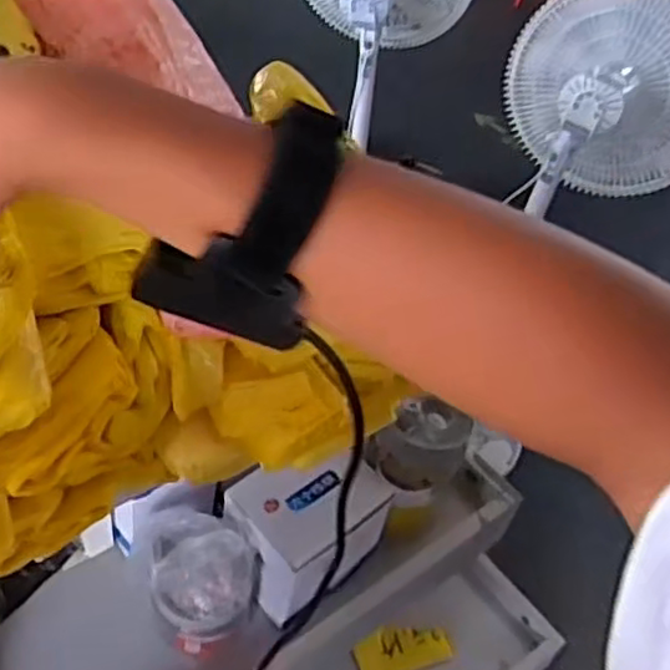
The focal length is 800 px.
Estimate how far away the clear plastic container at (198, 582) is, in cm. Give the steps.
Opposite edges: (198, 512), (198, 655)
Real size: about 12.0 cm
Size in pixels = 655 - 512 = 143 px
Distance from the camera = focal length * real size / size in pixels = 800 * 12.0 / 143 = 67.1 cm
